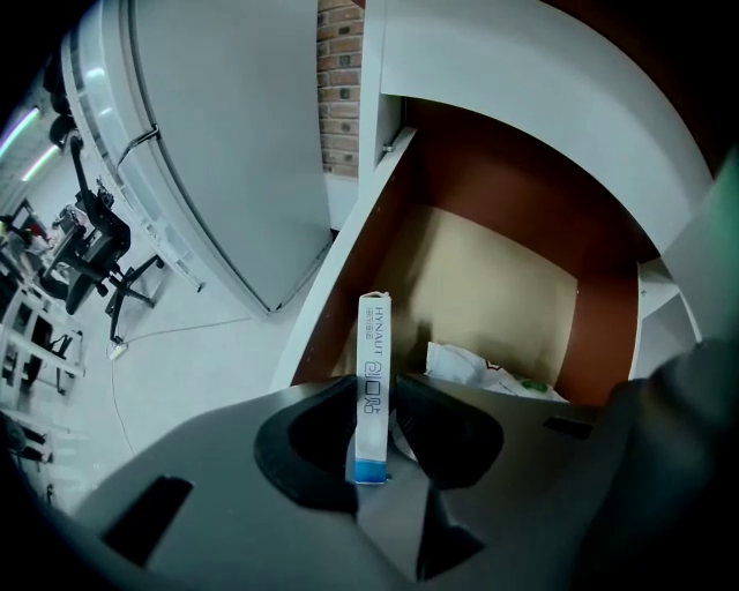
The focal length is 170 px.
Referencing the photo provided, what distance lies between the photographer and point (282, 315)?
0.682 m

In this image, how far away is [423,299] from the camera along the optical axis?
177 millimetres

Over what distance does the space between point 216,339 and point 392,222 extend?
2.823 feet

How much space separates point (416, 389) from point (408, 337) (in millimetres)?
94

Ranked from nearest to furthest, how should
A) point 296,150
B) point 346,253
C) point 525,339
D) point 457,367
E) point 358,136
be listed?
1. point 346,253
2. point 457,367
3. point 525,339
4. point 296,150
5. point 358,136

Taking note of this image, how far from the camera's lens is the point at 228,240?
36.6cm

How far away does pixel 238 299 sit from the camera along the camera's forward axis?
46.1cm

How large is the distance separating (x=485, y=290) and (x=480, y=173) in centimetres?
12.3

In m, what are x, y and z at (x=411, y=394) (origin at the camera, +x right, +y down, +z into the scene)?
(0.021, 0.051, 0.079)

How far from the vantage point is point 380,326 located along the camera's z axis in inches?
4.26

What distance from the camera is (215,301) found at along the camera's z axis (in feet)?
2.247

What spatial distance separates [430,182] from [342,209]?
2.232 feet

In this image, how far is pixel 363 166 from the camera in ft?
0.358

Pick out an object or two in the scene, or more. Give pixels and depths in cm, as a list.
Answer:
- white packet (463,365): 13.7 cm
- open drawer (492,201): 15.4 cm
- upright slim box (374,353): 10.5 cm

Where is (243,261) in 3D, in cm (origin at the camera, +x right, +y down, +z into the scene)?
(-37.1, -9.4, 43.8)

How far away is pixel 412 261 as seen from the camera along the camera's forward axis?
185 mm

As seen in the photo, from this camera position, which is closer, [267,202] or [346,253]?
[346,253]
